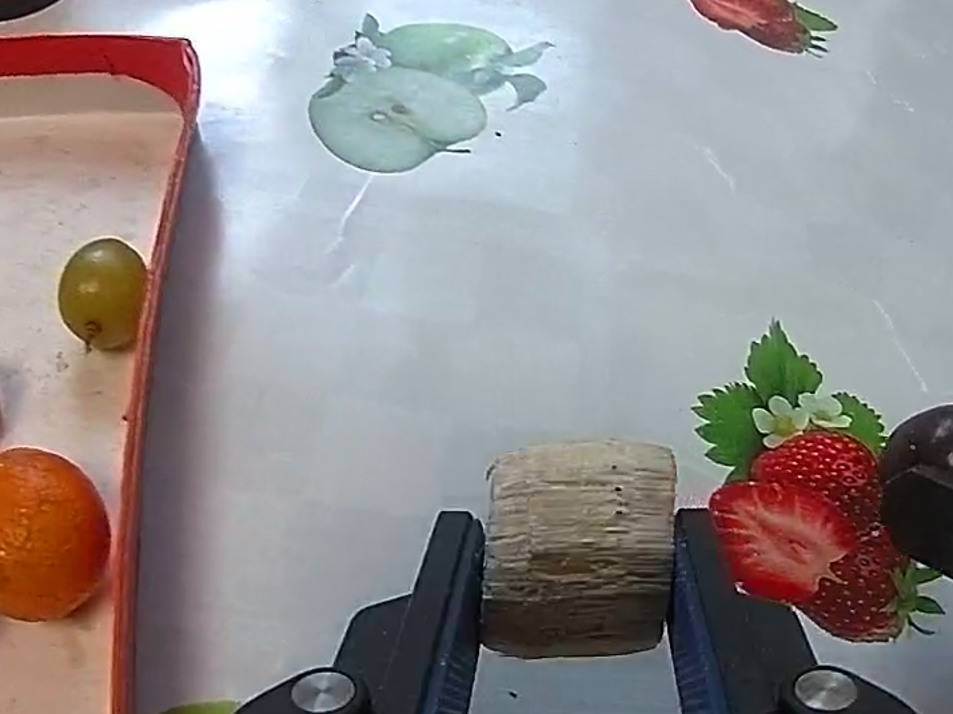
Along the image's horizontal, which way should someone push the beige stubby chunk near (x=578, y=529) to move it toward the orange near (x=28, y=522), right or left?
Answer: left
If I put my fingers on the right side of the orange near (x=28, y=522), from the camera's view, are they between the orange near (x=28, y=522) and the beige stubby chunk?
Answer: yes
